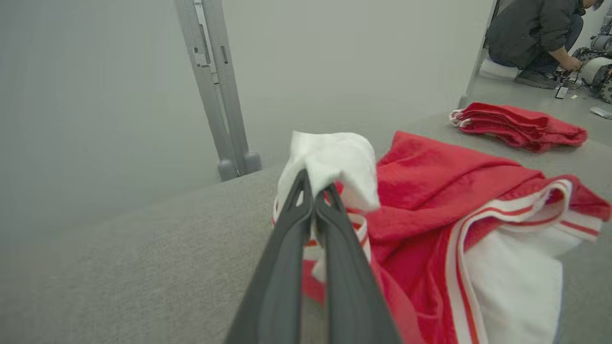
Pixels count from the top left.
* **pixel (154, 135) depth (from camera):** 49.3 centimeters
* **3D distance between pixel (283, 24) and pixel (193, 187):** 44.4 centimeters
* **pixel (283, 24) range from camera:** 51.3 centimeters
